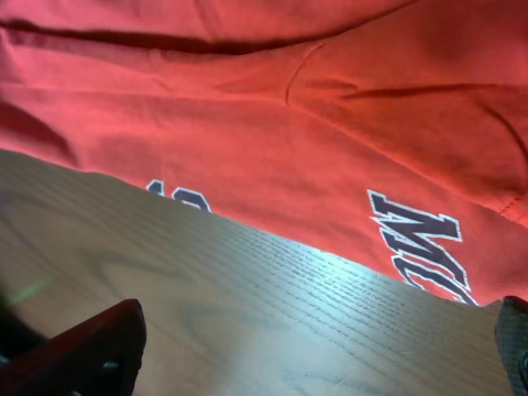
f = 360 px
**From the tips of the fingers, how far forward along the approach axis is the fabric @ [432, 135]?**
7.6 centimeters.

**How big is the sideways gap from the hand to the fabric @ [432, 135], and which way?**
Right by 4.8 centimeters.

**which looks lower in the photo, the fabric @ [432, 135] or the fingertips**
The fingertips.

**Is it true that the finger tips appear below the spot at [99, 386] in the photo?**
No.

